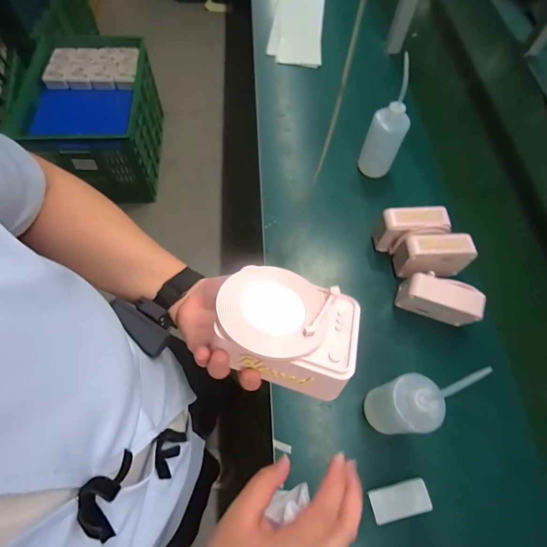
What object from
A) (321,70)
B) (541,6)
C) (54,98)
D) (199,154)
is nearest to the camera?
(321,70)

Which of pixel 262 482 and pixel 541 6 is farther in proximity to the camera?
pixel 541 6

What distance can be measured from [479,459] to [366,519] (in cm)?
22.1

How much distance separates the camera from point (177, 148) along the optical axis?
1.839 m

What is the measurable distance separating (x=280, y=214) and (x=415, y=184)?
33.6 centimetres

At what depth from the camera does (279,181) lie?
2.635ft

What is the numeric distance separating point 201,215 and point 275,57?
3.030ft

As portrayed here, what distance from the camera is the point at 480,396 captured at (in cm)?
62.7

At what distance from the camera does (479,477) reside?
56.0 centimetres

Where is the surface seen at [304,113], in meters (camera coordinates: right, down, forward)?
(0.078, -0.408, 0.857)

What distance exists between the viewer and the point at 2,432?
166 millimetres

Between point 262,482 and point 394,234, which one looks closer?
point 262,482

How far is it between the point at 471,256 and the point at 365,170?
0.303 meters

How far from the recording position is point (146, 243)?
378mm

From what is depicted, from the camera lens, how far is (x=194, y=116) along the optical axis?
75.95 inches

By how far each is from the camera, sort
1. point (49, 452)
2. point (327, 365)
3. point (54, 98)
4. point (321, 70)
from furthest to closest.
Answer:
point (54, 98) → point (321, 70) → point (327, 365) → point (49, 452)

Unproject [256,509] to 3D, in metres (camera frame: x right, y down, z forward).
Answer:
(-0.014, 0.191, 0.272)

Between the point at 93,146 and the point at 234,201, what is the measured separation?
2.184 feet

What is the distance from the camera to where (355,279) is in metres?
0.699

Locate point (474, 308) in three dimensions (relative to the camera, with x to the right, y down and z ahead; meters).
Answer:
(0.336, 0.058, 0.560)

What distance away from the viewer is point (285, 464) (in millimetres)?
306

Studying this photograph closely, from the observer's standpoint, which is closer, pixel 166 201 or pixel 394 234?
pixel 394 234

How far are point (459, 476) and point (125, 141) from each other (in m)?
1.422
